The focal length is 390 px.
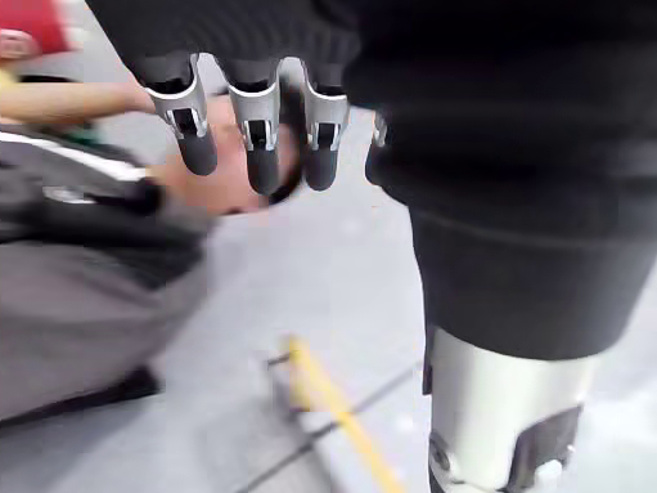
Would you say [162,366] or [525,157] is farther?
[162,366]

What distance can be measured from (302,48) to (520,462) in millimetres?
126

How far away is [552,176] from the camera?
0.066m

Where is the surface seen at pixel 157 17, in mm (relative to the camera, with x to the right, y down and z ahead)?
(-29, -39, 66)

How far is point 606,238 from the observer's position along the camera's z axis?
6.8 centimetres

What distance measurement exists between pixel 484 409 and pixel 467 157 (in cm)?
7.5

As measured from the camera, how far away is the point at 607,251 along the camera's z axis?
0.237ft

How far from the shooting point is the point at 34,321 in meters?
0.327

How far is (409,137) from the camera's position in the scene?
76 mm

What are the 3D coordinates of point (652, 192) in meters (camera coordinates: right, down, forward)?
(0.056, -0.009, 0.066)

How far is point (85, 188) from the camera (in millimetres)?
408

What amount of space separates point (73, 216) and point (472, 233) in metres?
0.411

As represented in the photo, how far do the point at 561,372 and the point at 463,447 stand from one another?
43 mm

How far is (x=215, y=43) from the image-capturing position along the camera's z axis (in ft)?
0.230

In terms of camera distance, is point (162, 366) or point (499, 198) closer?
point (499, 198)

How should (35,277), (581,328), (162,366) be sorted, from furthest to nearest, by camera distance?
(162,366), (35,277), (581,328)

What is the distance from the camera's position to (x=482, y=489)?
0.125 metres

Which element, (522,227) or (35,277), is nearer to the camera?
(522,227)

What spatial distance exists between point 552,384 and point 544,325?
2.2 centimetres

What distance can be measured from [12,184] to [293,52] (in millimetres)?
413

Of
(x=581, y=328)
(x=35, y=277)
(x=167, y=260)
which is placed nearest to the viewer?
(x=581, y=328)

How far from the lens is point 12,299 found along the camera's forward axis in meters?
0.318

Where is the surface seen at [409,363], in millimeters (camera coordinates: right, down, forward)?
(139, 202, 667)
